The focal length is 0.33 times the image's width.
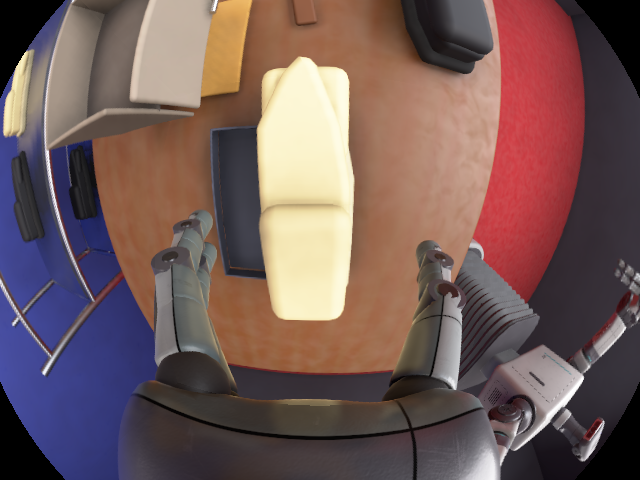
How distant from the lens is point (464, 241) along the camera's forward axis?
291 millimetres

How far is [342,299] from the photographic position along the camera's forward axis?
20.6cm

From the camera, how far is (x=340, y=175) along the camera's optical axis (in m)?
0.164

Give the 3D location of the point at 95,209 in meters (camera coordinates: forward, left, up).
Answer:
(0.444, 0.812, 0.110)

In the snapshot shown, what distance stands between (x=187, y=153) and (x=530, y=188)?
1.968 meters

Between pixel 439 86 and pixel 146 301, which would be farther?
pixel 146 301

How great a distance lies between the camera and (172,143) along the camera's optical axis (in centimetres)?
21.7

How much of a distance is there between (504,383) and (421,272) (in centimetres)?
69.5

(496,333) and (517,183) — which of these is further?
(517,183)

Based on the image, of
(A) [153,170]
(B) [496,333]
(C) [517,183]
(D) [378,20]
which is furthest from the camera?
(C) [517,183]

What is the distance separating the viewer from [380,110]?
0.209 m

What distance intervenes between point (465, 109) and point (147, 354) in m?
2.595

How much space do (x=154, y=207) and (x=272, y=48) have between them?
28.3cm

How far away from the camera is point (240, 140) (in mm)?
221

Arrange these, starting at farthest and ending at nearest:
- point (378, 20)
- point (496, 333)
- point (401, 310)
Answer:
point (496, 333) → point (401, 310) → point (378, 20)

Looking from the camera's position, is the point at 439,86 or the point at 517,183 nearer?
the point at 439,86

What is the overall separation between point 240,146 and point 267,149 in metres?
0.099

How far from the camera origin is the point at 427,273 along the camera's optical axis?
9.7 cm

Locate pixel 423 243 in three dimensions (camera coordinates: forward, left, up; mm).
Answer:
(126, -67, -2)

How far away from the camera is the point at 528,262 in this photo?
4.332ft

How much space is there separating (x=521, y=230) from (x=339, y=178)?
6.284 feet

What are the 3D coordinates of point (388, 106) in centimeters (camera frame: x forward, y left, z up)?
(20.7, -8.1, 15.8)

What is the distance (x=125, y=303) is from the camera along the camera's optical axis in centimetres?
120.1
